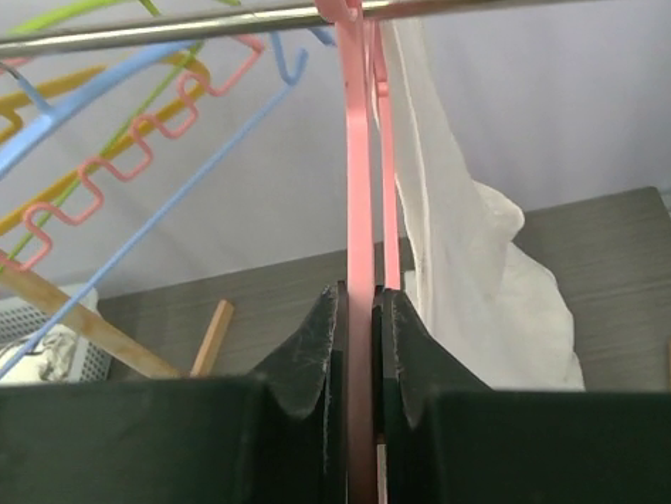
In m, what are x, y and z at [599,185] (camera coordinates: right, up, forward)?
(0.357, 0.090, 0.723)

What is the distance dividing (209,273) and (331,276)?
0.202m

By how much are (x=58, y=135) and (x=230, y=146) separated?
0.194m

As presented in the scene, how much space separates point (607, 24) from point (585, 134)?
0.151m

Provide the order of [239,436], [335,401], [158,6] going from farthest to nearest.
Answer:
[158,6] > [335,401] > [239,436]

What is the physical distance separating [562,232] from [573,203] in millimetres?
50

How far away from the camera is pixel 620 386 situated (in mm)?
602

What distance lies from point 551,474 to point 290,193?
712mm

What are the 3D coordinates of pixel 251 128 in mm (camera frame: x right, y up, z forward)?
(-95, 142, 640)

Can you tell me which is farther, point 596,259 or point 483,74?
point 596,259

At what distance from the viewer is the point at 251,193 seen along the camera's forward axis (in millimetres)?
733

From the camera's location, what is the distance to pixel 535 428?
0.104 ft

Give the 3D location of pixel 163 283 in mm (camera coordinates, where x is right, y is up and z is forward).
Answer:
(-273, -49, 913)

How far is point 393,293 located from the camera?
0.134 meters

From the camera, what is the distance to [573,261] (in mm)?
701

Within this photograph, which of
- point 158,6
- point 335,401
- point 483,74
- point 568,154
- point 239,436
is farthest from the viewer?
point 568,154

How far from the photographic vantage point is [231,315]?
839 millimetres

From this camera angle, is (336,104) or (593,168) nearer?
(336,104)

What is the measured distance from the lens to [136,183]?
0.718 m

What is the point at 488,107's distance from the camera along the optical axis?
2.011 ft

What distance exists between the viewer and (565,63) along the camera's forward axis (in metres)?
0.562

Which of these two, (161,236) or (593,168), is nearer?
(593,168)

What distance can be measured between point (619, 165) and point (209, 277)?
621 millimetres
